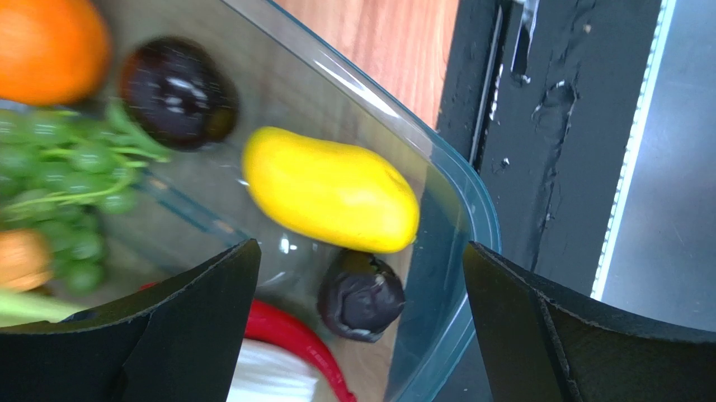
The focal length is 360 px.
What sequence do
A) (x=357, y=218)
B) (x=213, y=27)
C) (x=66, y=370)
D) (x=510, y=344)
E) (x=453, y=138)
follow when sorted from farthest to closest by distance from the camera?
(x=453, y=138), (x=213, y=27), (x=357, y=218), (x=510, y=344), (x=66, y=370)

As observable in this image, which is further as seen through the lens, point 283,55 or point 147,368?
point 283,55

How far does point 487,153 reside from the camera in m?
0.28

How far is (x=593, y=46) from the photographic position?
0.27 meters

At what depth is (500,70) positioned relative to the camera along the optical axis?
0.27 meters

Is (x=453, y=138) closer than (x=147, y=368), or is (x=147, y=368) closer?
(x=147, y=368)

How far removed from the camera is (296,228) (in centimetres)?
22.7

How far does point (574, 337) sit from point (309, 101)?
22.6cm

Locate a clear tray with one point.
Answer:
(437, 251)

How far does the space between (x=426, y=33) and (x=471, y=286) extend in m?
0.20

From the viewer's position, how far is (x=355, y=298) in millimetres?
221

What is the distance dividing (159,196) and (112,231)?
0.135 feet

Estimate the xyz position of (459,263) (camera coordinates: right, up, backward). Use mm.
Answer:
(77, -47, -288)

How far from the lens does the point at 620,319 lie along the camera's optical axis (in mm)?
73

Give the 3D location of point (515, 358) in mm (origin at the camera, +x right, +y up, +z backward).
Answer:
(42, -42, -99)

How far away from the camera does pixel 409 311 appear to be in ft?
0.95

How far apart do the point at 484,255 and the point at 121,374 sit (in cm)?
10.6

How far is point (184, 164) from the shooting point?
25.2cm
